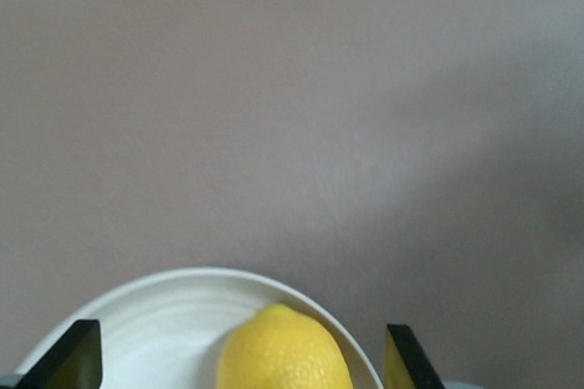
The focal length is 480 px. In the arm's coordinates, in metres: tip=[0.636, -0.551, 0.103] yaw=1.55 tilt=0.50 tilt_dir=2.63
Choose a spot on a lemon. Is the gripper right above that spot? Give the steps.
Lemon: pixel (283, 384)
Where the gripper would land: (210, 346)
Error right in the picture ≈ 0.026 m
Error up in the picture ≈ -0.015 m
Picture right, in the arm's axes = (cos(yaw), sin(yaw)) = (cos(1.55), sin(1.55)) = (0.021, 1.000)
Picture up, in the arm's axes = (-sin(yaw), cos(yaw)) = (-1.000, 0.021)
Move = error right · picture right + error up · picture up = 0.026 · (0.021, 1.000) + (-0.015) · (-1.000, 0.021) = (0.016, 0.026) m
Goal = tip + move = (0.636, -0.551) + (0.016, 0.026) = (0.652, -0.525) m
Length of the move = √(0.016² + 0.026²) = 0.031 m
Lined up (within 0.02 m)? 0.031 ≥ 0.02, so no
